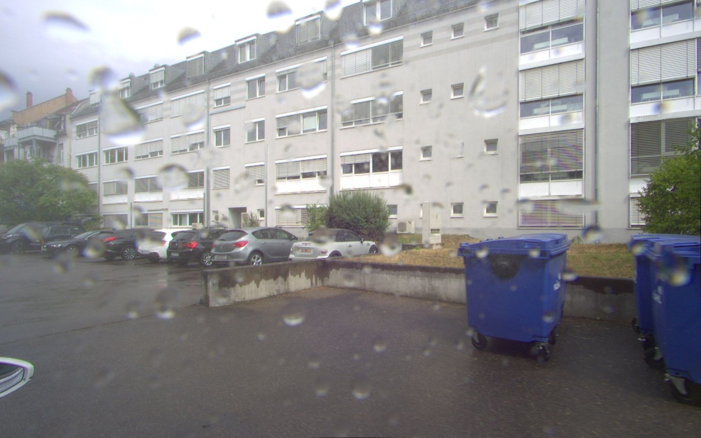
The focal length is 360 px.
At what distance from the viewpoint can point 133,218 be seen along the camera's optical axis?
109 ft

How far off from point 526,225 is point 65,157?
46.6 metres

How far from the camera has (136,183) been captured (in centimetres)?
3326

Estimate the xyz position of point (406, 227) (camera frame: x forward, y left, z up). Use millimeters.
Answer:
(19866, -3077, -107)

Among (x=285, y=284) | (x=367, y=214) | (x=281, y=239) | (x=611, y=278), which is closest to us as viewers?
(x=611, y=278)

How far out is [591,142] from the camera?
16.2m

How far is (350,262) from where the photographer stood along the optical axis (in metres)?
8.28

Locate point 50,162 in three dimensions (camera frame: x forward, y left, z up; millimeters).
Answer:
(38753, 32494, 6611)

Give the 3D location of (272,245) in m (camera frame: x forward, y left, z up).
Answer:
(12.91, 2.84, -0.67)

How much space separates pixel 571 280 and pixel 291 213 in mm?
20185

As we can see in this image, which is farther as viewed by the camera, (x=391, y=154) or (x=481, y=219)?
(x=391, y=154)

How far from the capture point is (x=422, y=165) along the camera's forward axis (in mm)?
19969

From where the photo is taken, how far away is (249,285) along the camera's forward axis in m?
6.95

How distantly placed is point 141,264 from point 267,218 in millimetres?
11401

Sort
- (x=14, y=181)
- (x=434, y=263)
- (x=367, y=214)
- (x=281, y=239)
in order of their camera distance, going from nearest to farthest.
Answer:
(x=434, y=263)
(x=281, y=239)
(x=367, y=214)
(x=14, y=181)

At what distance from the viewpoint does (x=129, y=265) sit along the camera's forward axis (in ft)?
46.6

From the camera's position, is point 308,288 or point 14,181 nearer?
point 308,288

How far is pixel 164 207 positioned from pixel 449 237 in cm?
2499

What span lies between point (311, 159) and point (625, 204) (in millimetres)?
16939

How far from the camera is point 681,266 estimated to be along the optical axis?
2.93 m

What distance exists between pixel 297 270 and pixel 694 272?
6.52 metres

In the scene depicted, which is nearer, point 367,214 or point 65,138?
point 367,214

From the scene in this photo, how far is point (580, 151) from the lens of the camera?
65.9 ft
